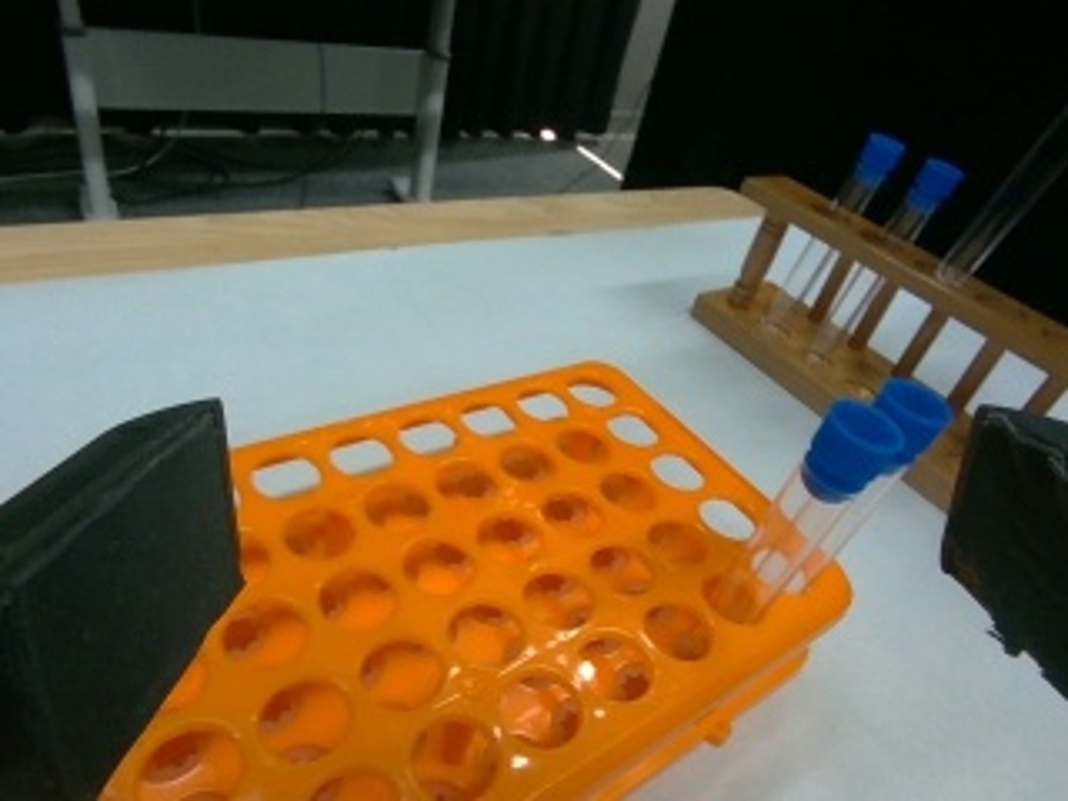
the blue cap @ column 856, row 442 measured length (centimetres): 2.3
breadth of the blue cap @ column 856, row 442 (centimetres): 1.6
the blue cap @ column 856, row 442 range from camera (centimetres): 15.0
the orange rack @ column 468, row 645 distance from viewpoint (centimetres): 17.4
